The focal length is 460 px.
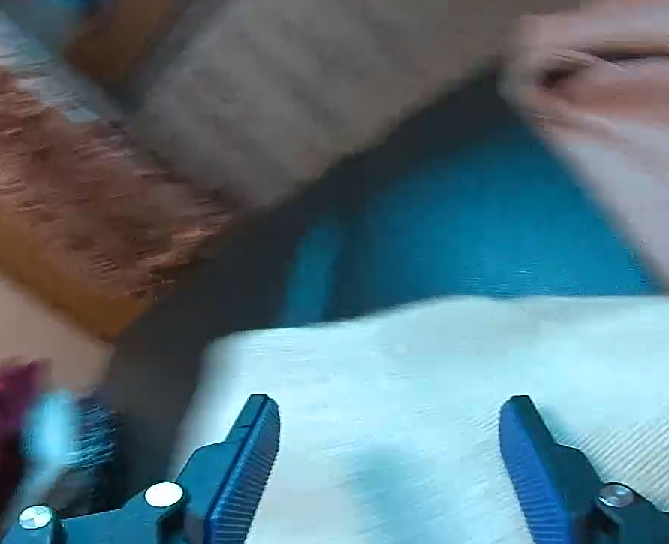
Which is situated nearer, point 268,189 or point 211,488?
point 211,488

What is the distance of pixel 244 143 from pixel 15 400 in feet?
1.929

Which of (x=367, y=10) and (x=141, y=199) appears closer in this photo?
(x=367, y=10)

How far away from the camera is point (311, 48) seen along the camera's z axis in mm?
658

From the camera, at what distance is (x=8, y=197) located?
2.789ft

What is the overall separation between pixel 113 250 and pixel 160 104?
1.096ft

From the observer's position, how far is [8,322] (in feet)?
4.629

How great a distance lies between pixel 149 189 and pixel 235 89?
0.236 m

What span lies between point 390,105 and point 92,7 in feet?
1.903

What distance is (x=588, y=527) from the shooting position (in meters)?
0.065

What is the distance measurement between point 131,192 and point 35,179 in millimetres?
248

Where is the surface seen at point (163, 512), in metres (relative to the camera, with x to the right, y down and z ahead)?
(-0.033, 0.045, 0.075)

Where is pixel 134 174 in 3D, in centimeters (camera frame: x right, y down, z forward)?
(-36.5, -17.2, 76.6)

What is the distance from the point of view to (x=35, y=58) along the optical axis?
2.095 feet

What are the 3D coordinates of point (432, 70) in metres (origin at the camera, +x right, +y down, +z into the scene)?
(0.143, -0.305, 0.638)

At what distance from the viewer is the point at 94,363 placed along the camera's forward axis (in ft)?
5.344

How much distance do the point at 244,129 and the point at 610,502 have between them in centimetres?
82.7

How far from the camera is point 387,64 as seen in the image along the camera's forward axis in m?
0.652

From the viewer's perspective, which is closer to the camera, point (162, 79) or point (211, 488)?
point (211, 488)

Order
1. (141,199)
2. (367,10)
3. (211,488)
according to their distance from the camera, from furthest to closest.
(141,199) → (367,10) → (211,488)

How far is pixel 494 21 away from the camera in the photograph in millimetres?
543

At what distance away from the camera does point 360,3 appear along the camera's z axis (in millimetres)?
582

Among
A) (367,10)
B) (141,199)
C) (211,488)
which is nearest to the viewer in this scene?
(211,488)
